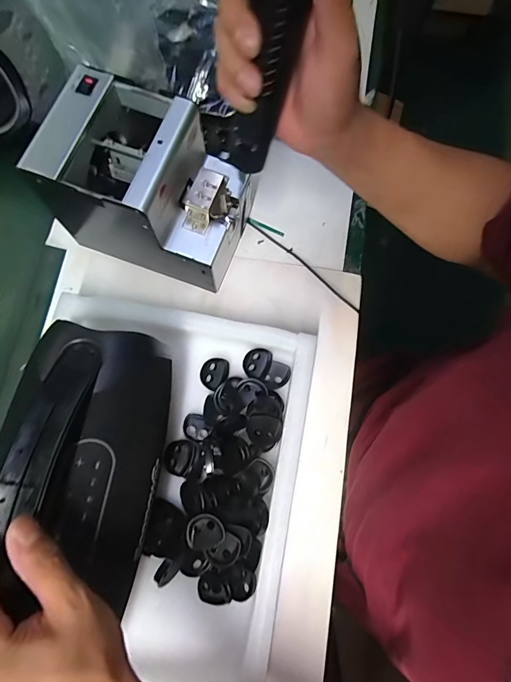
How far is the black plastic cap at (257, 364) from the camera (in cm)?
40.3
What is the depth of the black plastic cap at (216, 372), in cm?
39.9
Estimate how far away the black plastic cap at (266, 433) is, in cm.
37.4
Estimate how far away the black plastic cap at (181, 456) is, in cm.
38.0
